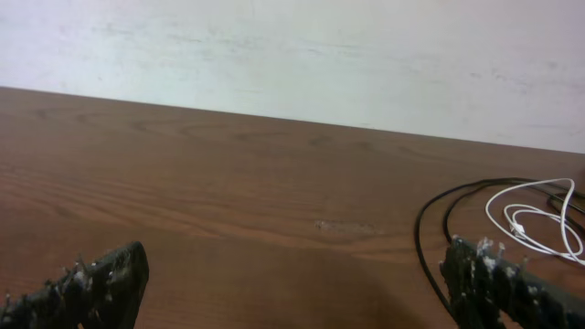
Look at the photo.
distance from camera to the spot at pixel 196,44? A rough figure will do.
Along the camera's viewing axis, the spot at pixel 196,44 is 22 inches out.
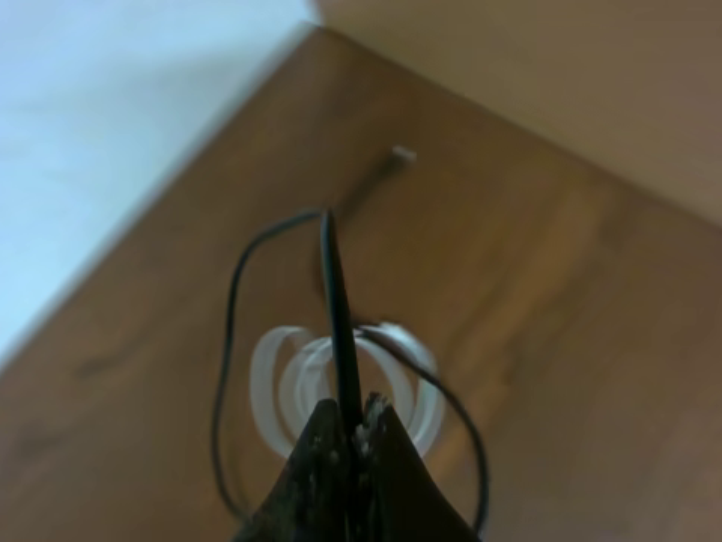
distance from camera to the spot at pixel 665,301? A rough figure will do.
Along the camera's viewing axis, the spot at pixel 665,301 is 14 inches out.
